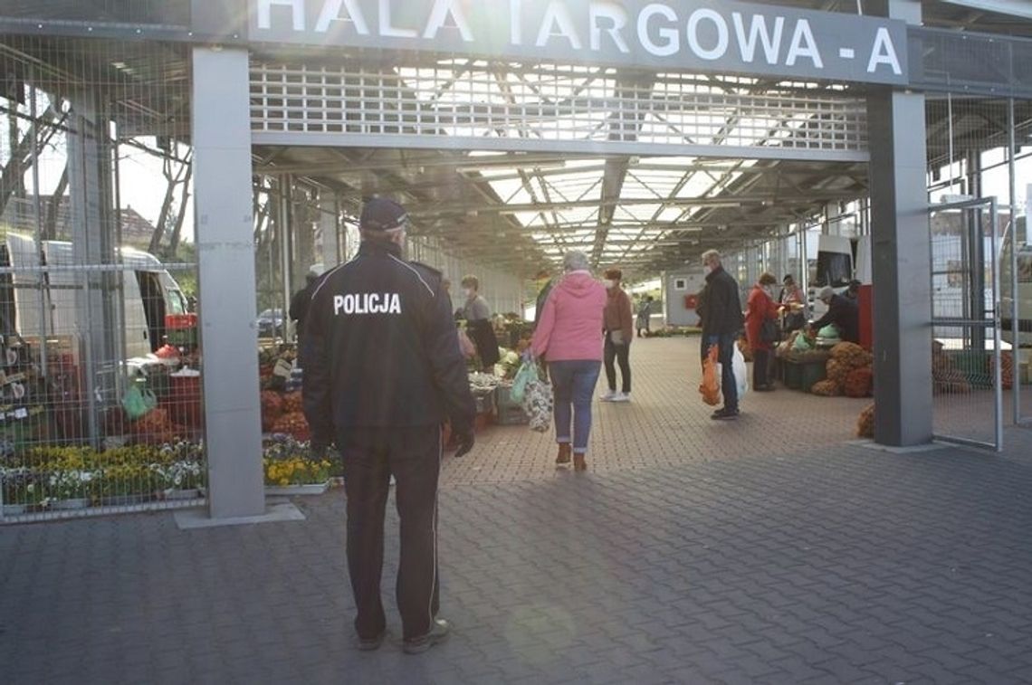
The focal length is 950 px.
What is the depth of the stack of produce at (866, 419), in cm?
911.3
